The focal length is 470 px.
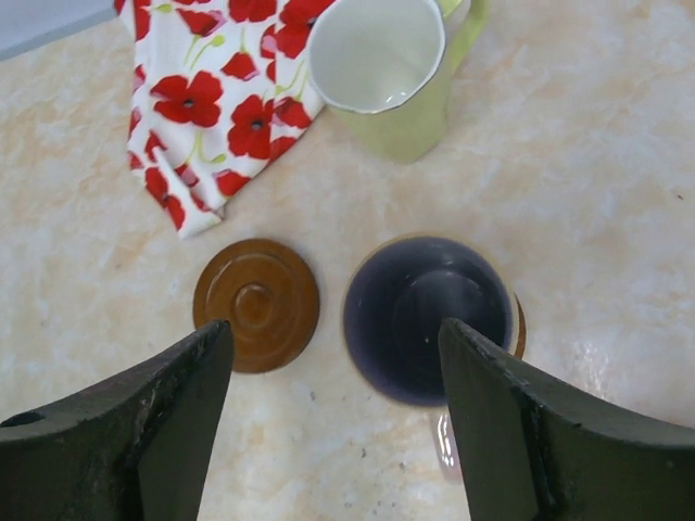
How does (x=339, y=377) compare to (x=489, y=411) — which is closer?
(x=489, y=411)

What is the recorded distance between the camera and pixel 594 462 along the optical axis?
5.8 cm

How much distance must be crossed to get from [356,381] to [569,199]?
204mm

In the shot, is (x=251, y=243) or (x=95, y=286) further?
(x=95, y=286)

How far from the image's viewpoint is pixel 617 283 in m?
0.32

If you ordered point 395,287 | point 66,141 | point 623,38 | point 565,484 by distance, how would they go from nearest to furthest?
1. point 565,484
2. point 395,287
3. point 623,38
4. point 66,141

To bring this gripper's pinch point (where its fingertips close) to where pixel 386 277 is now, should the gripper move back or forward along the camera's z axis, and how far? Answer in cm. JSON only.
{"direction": "forward", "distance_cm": 11.5}

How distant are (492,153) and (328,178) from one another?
0.427 ft

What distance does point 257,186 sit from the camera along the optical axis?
406 mm

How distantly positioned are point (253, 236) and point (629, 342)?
291 mm

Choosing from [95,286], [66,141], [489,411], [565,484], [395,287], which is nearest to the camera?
[565,484]

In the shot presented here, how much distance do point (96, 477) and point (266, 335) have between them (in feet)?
1.02

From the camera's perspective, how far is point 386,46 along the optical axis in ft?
1.00

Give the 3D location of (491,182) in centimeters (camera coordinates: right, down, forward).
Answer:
(10.7, -5.8, 34.9)

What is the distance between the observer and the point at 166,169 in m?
0.38

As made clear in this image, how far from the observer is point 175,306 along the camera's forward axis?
41.1 centimetres

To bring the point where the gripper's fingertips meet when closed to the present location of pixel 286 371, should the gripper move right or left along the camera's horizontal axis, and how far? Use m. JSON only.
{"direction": "left", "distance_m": 0.045}

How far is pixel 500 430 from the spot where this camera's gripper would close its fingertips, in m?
0.07

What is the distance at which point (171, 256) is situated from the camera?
420 millimetres

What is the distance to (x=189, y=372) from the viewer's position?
0.344 feet

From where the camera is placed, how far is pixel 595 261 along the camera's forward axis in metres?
0.32

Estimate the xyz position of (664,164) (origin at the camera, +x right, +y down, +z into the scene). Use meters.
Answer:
(0.216, -0.066, 0.318)

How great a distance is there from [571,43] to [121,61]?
41.8 cm

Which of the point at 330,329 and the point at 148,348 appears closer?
the point at 330,329

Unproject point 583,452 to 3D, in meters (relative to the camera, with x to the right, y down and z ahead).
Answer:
(0.031, 0.025, 0.061)

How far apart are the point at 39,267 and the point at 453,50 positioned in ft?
1.42

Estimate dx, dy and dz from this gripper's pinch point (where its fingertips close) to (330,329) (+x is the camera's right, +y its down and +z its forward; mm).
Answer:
(-9, 32, 219)
